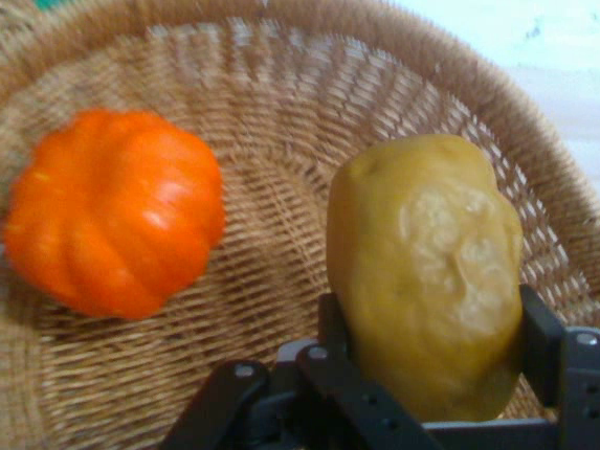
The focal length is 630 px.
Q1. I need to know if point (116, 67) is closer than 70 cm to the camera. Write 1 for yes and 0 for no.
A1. 1

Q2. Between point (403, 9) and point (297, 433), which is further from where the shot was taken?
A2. point (403, 9)

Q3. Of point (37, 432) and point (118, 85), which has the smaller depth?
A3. point (37, 432)

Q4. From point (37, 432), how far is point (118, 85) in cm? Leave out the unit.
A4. 15.1

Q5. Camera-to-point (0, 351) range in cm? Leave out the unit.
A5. 25.9

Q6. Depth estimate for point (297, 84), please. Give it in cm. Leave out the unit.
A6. 30.9

